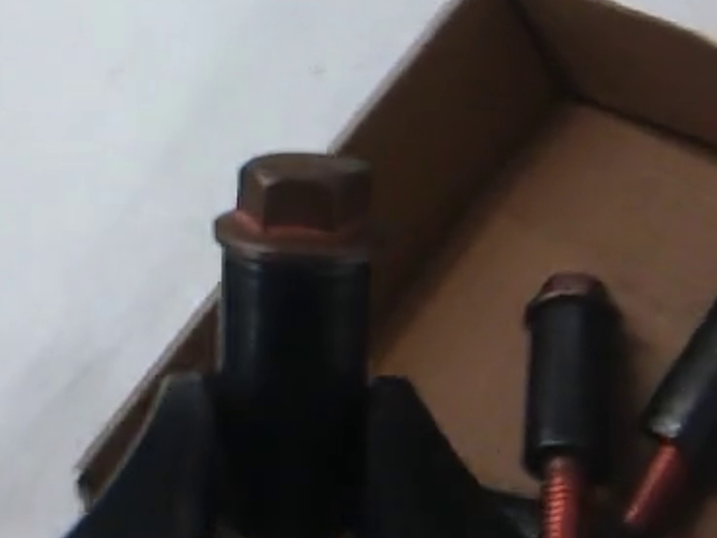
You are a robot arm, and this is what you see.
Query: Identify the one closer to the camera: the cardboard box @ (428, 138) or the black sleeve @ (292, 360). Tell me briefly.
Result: the black sleeve
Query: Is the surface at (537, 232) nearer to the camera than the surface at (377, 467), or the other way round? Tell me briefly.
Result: The surface at (377, 467) sits closer.
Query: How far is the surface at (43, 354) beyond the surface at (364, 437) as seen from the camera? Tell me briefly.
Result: I'd say 197 millimeters.
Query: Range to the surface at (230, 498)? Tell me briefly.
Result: About 89 millimeters from the camera.
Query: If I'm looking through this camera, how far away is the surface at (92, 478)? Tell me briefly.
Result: Estimated at 216 millimeters.
